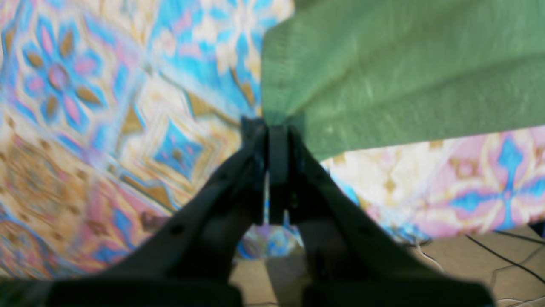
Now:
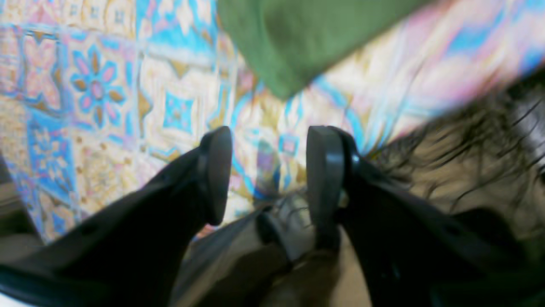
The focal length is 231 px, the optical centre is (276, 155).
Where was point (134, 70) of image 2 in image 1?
[130, 81]
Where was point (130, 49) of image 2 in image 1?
[132, 54]
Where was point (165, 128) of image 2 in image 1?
[155, 161]
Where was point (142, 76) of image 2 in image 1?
[143, 93]
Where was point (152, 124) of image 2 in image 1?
[137, 149]
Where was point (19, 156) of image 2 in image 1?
out of view
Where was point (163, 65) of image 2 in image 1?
[177, 95]
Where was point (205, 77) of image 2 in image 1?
[230, 132]
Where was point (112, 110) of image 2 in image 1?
[75, 110]
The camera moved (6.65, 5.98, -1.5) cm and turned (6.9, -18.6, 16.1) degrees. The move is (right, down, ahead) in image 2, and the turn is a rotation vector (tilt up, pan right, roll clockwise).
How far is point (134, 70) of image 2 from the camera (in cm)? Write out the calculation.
Same point in image 1: (130, 81)
Lens distortion: small
With the camera's turn undone = (130, 81) rotated by (-6.9, 18.6, -16.1) degrees = (212, 145)
Parallax in x = 212 - 134 = 78 px
Pixels from centre = 212 - 276 = -64 px
Depth = (focal length * move right - pixels from centre * move ahead) / parallax = (231 * 6.65 - (-64) * (-1.5)) / 78 = (1536.15 - 96) / 78 = 1440.15 / 78 = 18.5 cm
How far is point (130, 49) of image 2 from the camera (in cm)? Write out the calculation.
Same point in image 1: (132, 54)
Lens distortion: small
With the camera's turn undone = (132, 54) rotated by (-6.9, 18.6, -16.1) degrees = (209, 123)
Parallax in x = 209 - 130 = 79 px
Pixels from centre = 209 - 276 = -67 px
Depth = (focal length * move right - pixels from centre * move ahead) / parallax = (231 * 6.65 - (-67) * (-1.5)) / 79 = (1536.15 - 100.5) / 79 = 1435.65 / 79 = 18.2 cm
